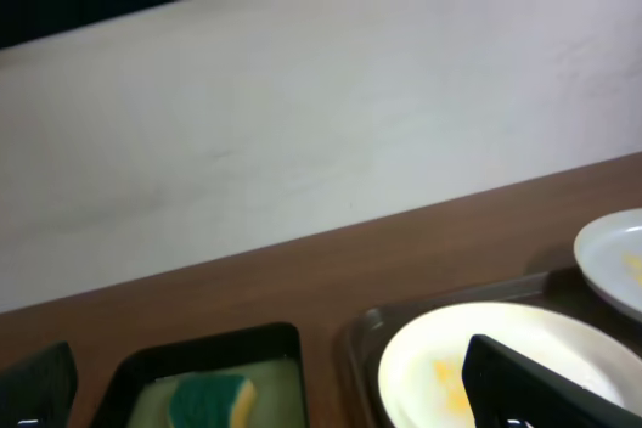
### If you kept only the pixel columns with index above width / 2, would the sponge still be visible?
[a] yes
[b] no
b

### If a tag for the gripper must sit beside it facing the sponge, should it go on the gripper's right or left side?
[a] left
[b] right
a

### Suppose a camera move to centre the plate near (423, 396) is too small. Which side of centre will the plate near (423, 396) still be on, left or right?
[a] right
[b] left
a

